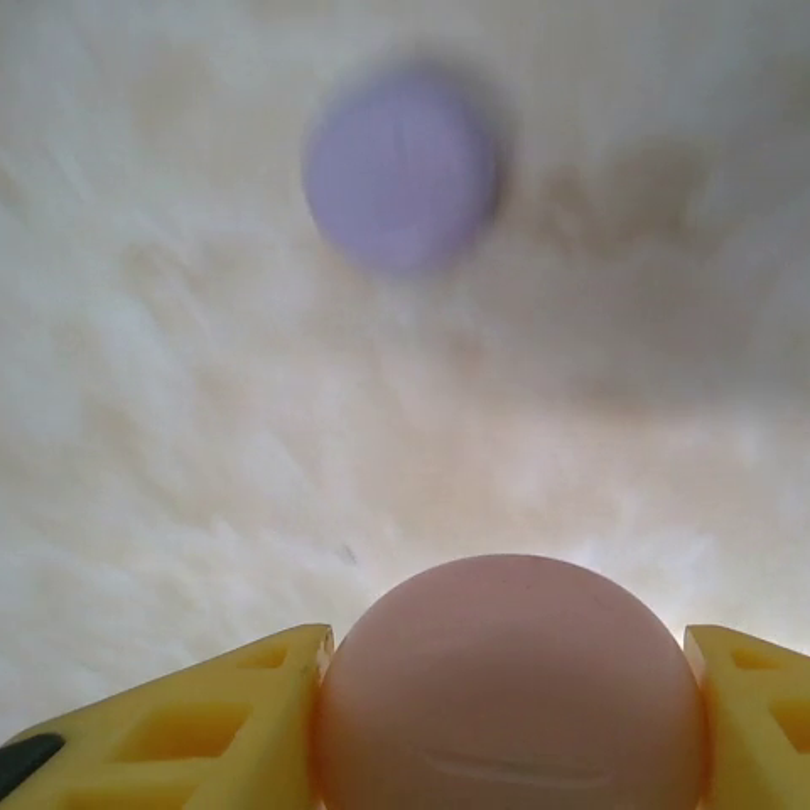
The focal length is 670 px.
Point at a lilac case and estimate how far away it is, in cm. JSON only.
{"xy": [400, 164], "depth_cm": 15.9}
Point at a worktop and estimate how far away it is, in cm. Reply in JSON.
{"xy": [777, 488], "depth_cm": 16.5}
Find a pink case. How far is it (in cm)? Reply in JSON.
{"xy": [512, 684], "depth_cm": 7.2}
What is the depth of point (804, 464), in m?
0.16
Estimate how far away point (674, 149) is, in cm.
16.1
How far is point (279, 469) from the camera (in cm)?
20.1
